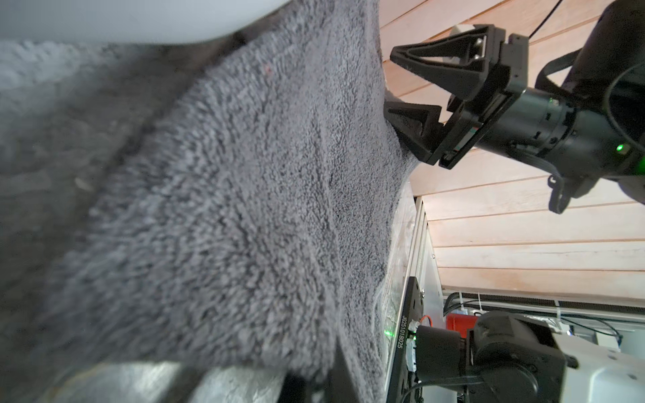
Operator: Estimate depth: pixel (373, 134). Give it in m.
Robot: 0.201
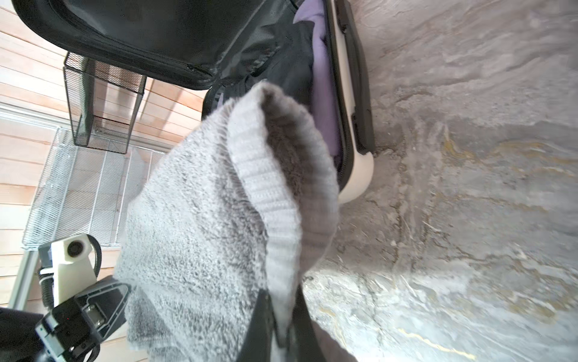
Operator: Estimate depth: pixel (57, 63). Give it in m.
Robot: 0.527
